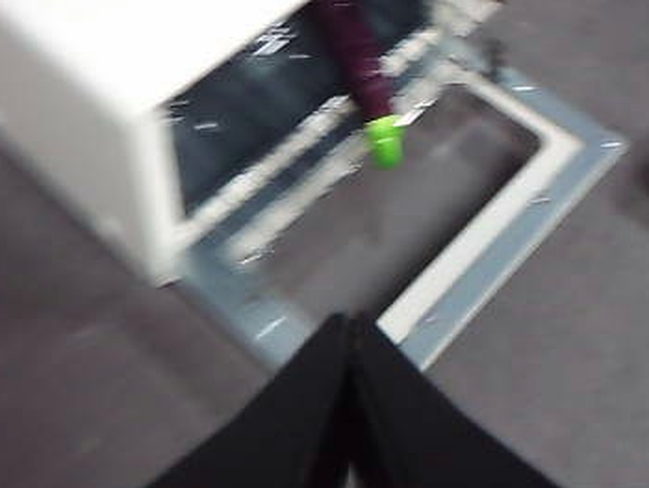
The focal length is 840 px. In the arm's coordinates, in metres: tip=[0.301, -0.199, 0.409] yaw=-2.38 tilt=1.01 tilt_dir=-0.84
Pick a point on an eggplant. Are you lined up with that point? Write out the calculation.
Eggplant: pixel (353, 64)
Spot straight below the gripper: below the image
Offset right in the image: about 0.016 m
Offset up in the image: about 0.334 m
Image right, in the arm's axes = (cos(yaw), sin(yaw)) = (cos(-2.38), sin(-2.38)) = (-0.724, -0.690)
Image up, in the arm's axes = (-sin(yaw), cos(yaw)) = (0.690, -0.724)
Move = offset right * image right + offset up * image up = 0.016 * (-0.724, -0.690) + 0.334 * (0.690, -0.724) = (0.219, -0.253) m
Target = tip + move = (0.301, -0.199) + (0.219, -0.253) = (0.520, -0.452) m
Distance to move = sqrt(0.219^2 + (-0.253)^2) = 0.335 m
Lined up (within 0.02 m)? 0.335 >= 0.02, so no
